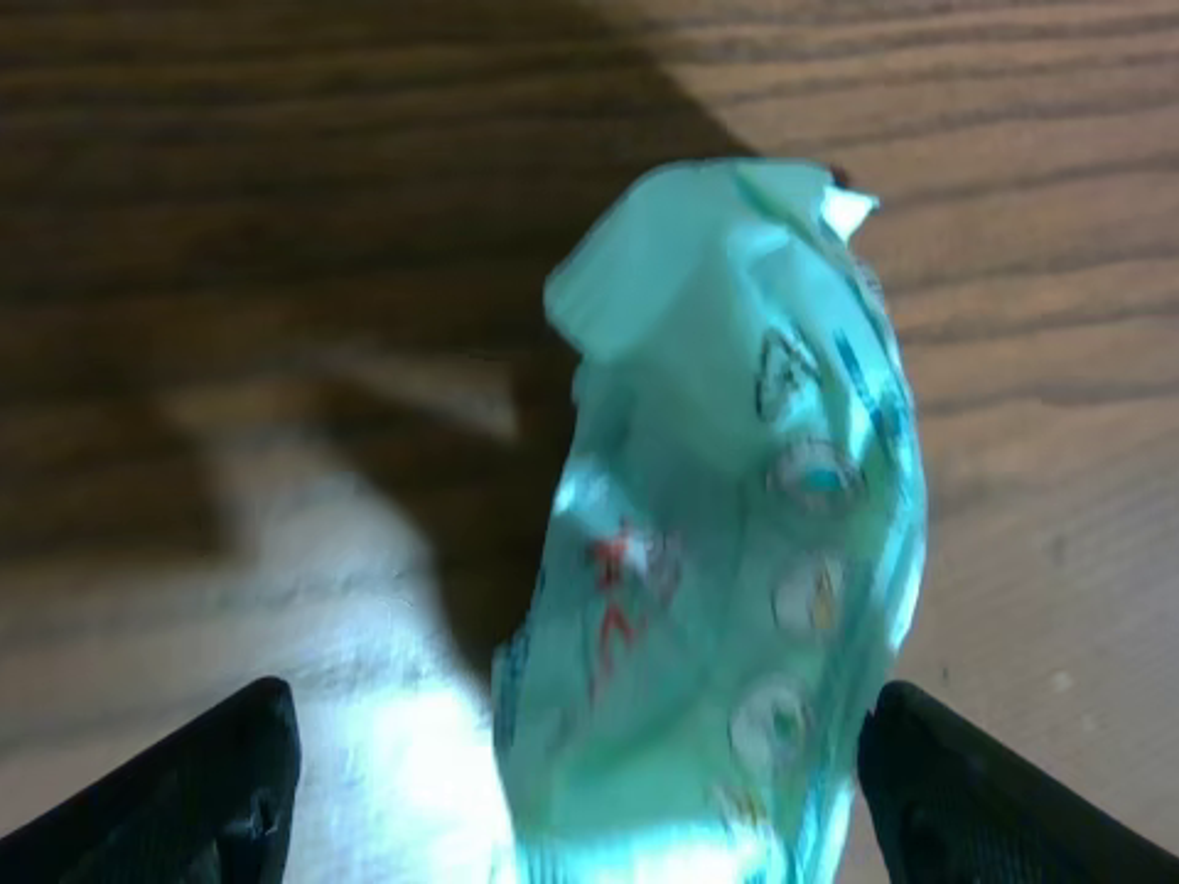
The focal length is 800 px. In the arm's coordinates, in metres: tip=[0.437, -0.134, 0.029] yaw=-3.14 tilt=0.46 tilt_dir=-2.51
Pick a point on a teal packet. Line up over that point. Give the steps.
Teal packet: at (693, 664)
Spot straight below the gripper: (560, 715)
Error right in the picture ≈ 0.017 m
Error up in the picture ≈ 0.005 m
Picture right, in the arm's axes = (cos(yaw), sin(yaw)) = (cos(-3.14), sin(-3.14)) = (-1.000, -0.002)
Picture up, in the arm's axes = (-sin(yaw), cos(yaw)) = (0.002, -1.000)
Move = error right × picture right + error up × picture up = 0.017 × (-1.000, -0.002) + 0.005 × (0.002, -1.000) = (-0.017, -0.005) m
New position = tip + move = (0.437, -0.134) + (-0.017, -0.005) = (0.420, -0.139) m
Distance to move = √((-0.017)² + (-0.005)²) = 0.018 m
Lined up before moving (within 0.02 m)? 0.018 < 0.02, so yes
